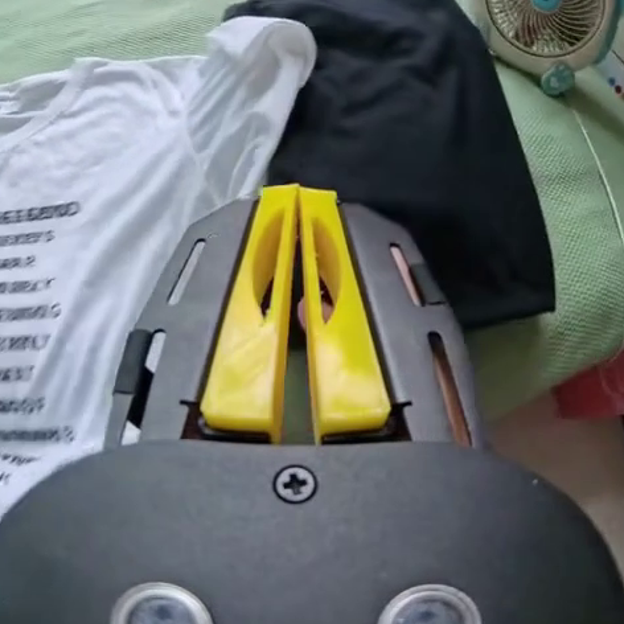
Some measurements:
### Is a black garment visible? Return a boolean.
True

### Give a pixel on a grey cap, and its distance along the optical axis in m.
Can't see any grey cap.

